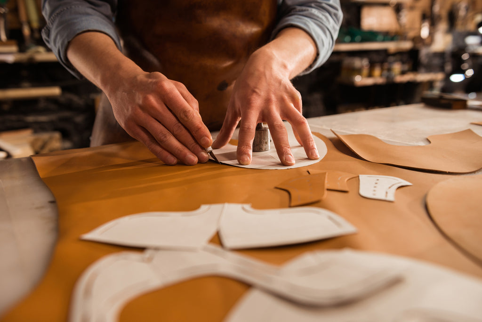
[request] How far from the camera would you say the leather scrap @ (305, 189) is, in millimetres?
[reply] Approx. 489mm
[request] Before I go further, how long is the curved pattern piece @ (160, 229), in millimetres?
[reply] Approx. 145mm
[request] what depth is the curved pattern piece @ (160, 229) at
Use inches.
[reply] Approx. 15.9in
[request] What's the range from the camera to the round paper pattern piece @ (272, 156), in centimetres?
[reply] Approx. 64.2cm
